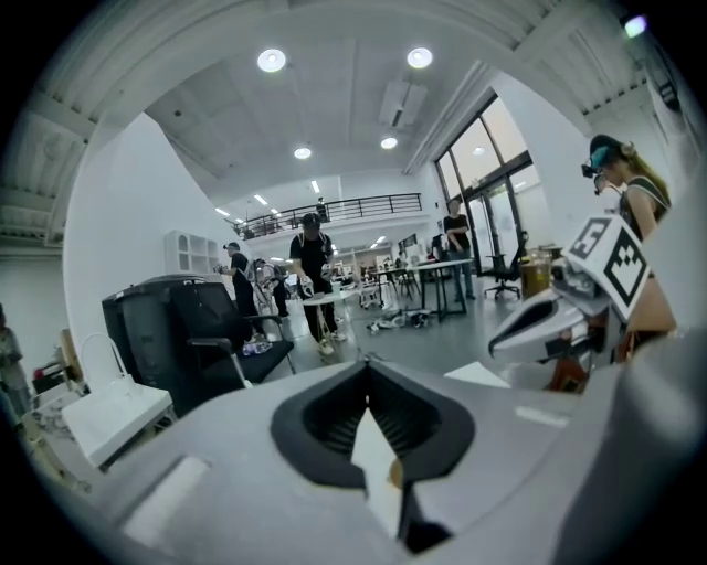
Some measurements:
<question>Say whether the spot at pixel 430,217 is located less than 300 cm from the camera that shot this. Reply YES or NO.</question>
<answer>NO</answer>
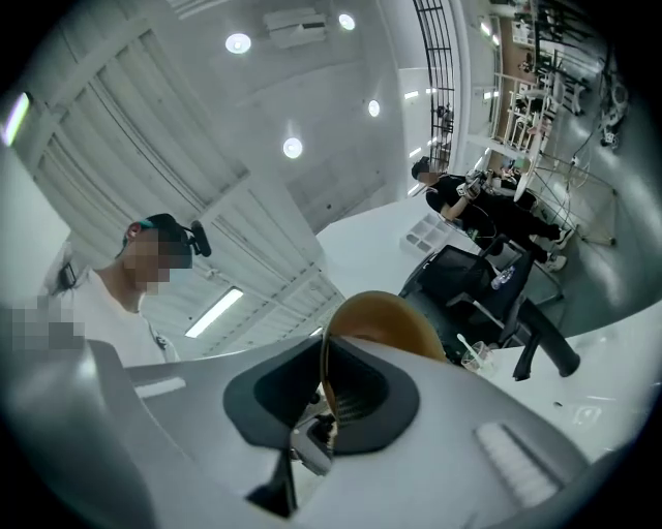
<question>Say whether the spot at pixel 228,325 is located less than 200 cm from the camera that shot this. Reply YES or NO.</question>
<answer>NO</answer>
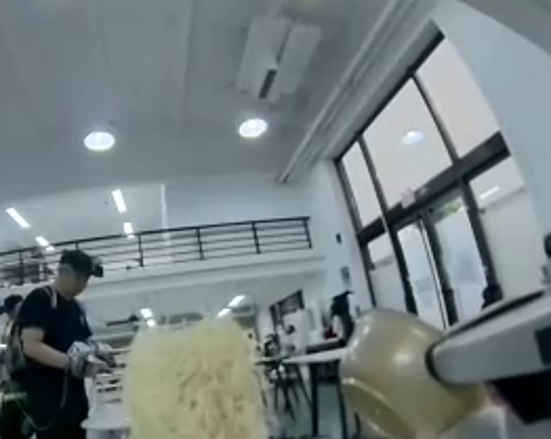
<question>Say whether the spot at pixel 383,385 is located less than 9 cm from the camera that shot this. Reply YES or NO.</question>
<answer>NO</answer>
